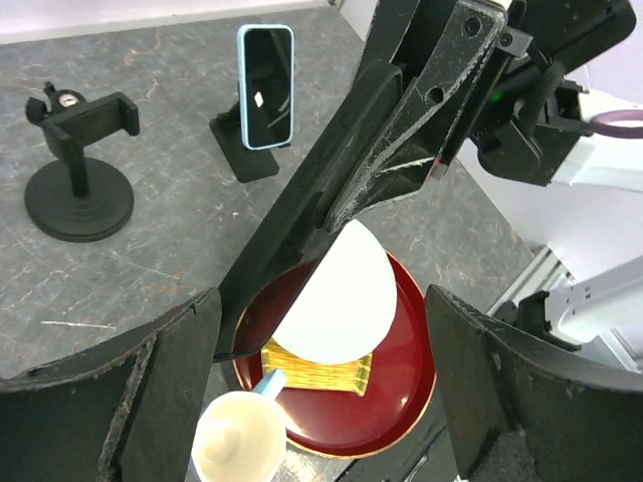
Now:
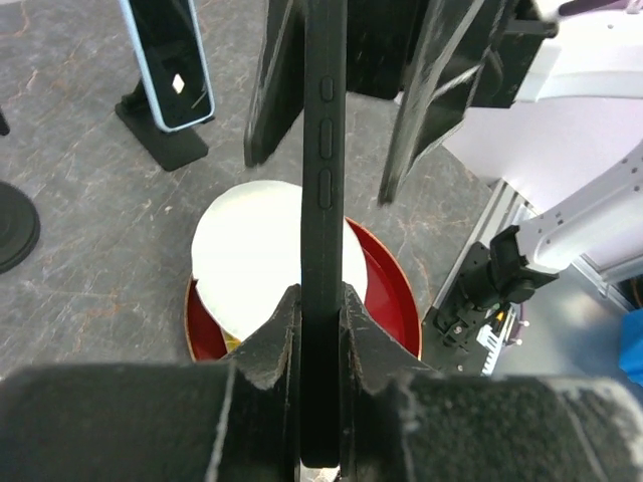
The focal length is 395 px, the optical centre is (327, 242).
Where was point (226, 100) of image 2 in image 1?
[302, 130]
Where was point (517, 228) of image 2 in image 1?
[547, 294]
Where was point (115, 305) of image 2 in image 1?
[176, 286]
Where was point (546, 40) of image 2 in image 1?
[582, 138]
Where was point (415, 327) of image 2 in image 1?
[431, 367]
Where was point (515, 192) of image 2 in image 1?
[558, 261]
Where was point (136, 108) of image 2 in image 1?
[226, 125]
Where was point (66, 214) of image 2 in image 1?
[154, 202]
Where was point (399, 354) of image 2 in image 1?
on the gripper
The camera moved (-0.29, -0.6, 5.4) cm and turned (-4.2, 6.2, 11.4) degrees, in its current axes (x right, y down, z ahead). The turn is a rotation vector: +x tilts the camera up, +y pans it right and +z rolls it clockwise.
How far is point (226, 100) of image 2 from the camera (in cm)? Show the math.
In image 1: (302, 130)
Lens distortion: small
With the camera's turn undone = (302, 130) rotated by (4.2, -6.2, -11.4) degrees = (232, 108)
Disparity in y = 108 − 100 = 8 px, too small to triangulate
Depth ≈ 59.6 cm
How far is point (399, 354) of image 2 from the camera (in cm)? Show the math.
In image 1: it moves with the camera, so can't triangulate
Depth ≈ 8.2 cm
